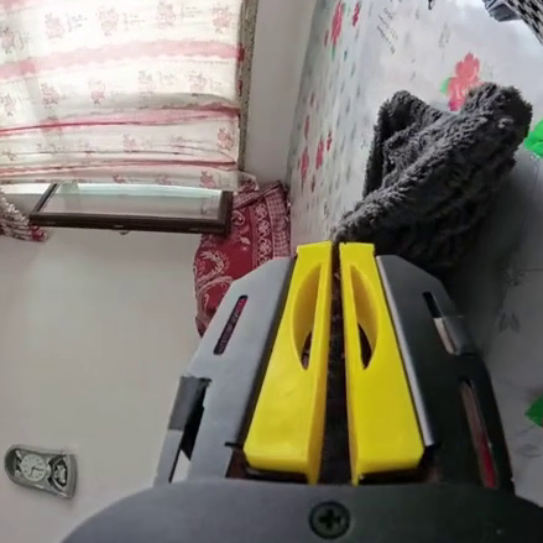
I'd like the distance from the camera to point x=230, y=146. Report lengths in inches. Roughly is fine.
108 inches
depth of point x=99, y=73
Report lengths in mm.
2199 millimeters
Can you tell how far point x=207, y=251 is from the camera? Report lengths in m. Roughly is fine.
2.79 meters
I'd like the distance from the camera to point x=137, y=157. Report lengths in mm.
2828 millimeters
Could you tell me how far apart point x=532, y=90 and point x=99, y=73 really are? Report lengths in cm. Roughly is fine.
278 centimeters
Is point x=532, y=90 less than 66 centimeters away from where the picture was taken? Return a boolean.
True
